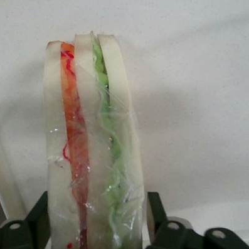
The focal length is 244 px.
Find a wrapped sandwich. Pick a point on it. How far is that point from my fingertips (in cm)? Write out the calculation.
Where the fingertips would meet: pixel (102, 201), depth ≈ 16.3 cm
Wrapped sandwich: pixel (90, 157), depth ≈ 12.4 cm
Ahead = object depth − fingertip depth = 12.4 − 16.3 = -3.9 cm
Right of the fingertips ≈ -0.3 cm
Down from the fingertips ≈ -3.5 cm
Straight-line distance = √(ahead² + right² + down²) = √((-3.9)² + (-0.3)² + (-3.5)²) = 5.2 cm
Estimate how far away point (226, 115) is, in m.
0.18
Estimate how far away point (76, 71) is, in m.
0.13
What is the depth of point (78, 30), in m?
0.17
